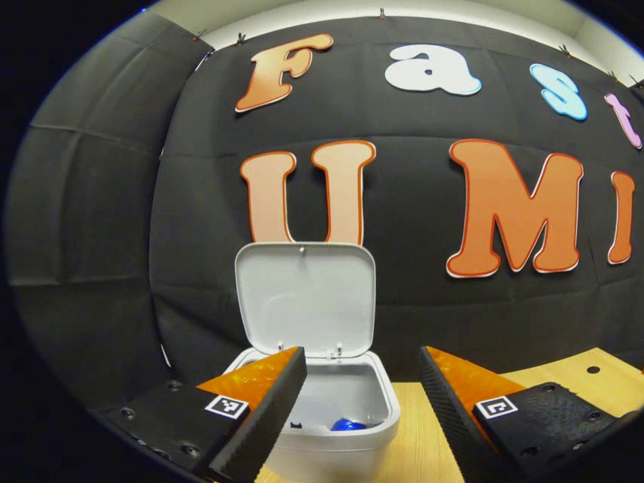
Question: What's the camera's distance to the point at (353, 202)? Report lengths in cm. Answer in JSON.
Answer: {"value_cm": 47.5}

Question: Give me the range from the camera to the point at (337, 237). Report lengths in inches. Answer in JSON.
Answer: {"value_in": 19.5}

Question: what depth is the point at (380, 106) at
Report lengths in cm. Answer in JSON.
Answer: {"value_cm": 45.5}

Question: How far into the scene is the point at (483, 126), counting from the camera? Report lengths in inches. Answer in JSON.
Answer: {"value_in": 15.2}

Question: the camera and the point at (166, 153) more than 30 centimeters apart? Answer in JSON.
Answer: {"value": true}

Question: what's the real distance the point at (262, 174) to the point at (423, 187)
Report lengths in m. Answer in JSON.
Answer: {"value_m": 0.359}

